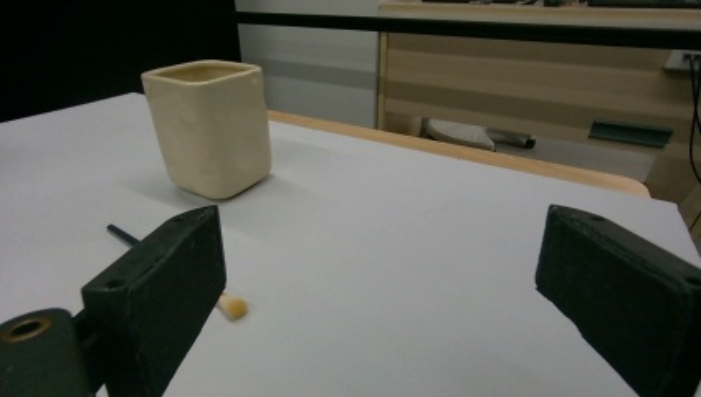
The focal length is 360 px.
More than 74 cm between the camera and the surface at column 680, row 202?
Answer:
Yes
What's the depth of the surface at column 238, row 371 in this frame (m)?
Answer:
Approx. 0.181 m
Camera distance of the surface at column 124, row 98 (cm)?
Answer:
Approx. 64.2 cm
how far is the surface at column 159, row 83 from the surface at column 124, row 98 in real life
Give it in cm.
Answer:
Approx. 45.2 cm
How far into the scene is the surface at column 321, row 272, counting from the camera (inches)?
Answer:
Approx. 9.7 in
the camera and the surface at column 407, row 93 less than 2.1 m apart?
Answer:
Yes
